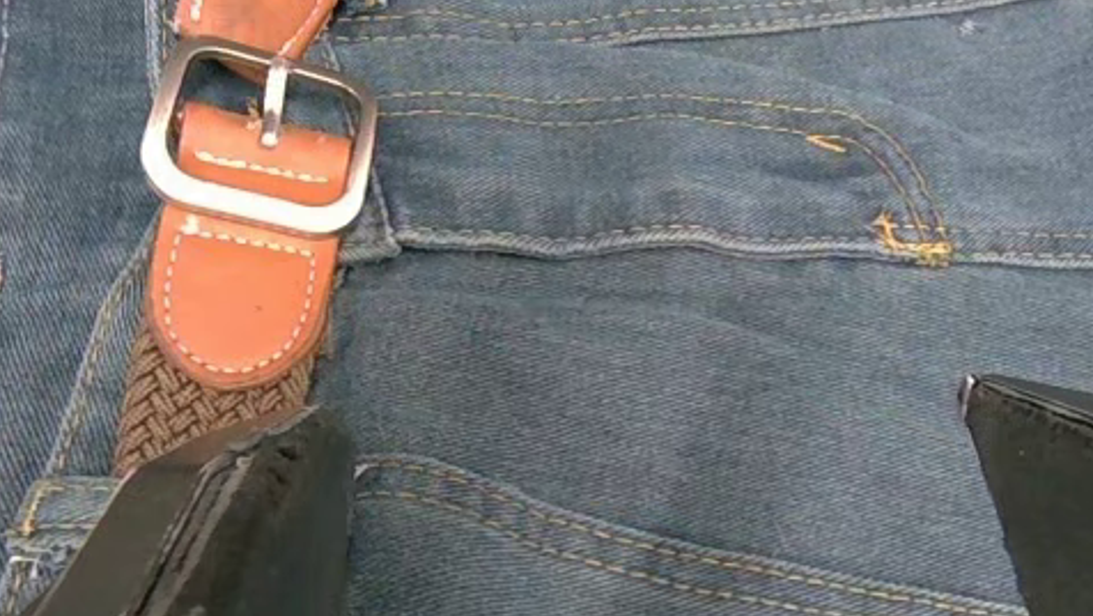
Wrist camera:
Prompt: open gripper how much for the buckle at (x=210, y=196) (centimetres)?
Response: About 3.4 cm.

